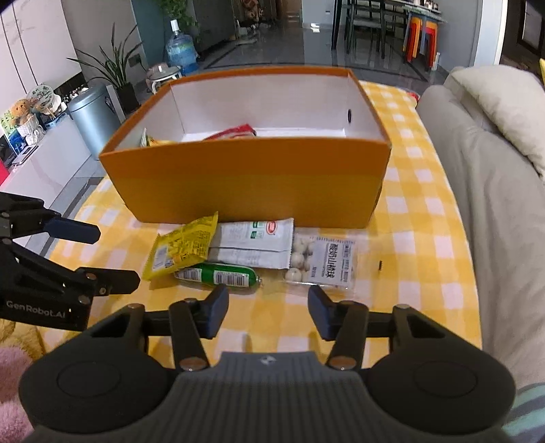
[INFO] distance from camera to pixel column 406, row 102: 48.6 cm.
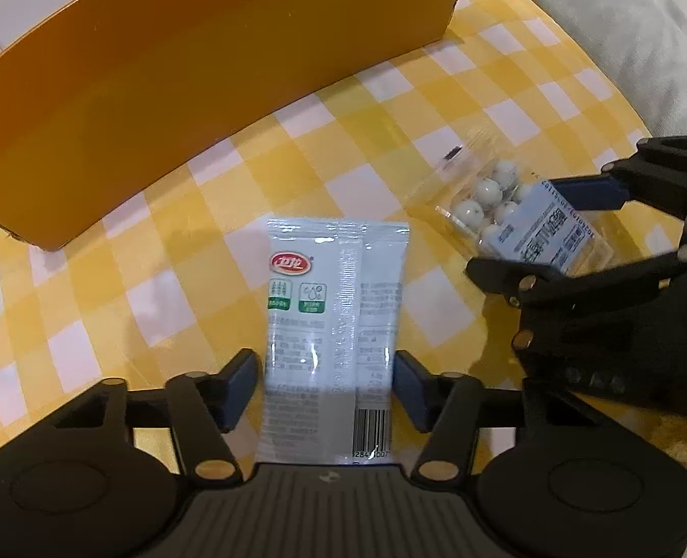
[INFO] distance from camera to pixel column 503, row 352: 16.8 cm.
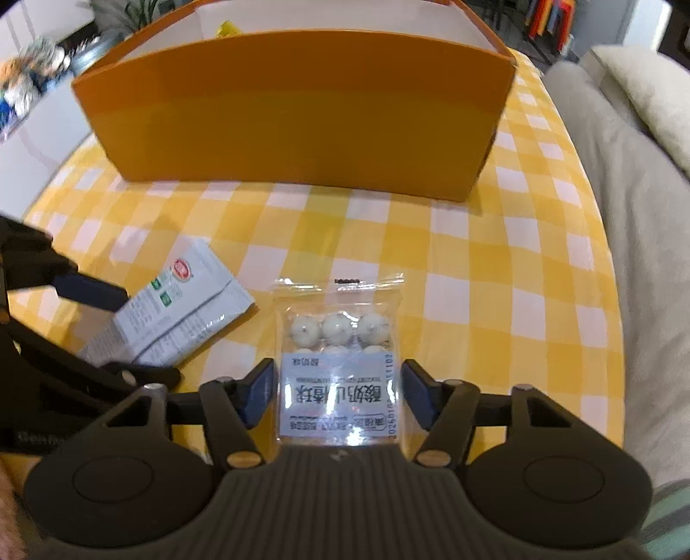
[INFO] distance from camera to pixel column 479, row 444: 13.6 cm.
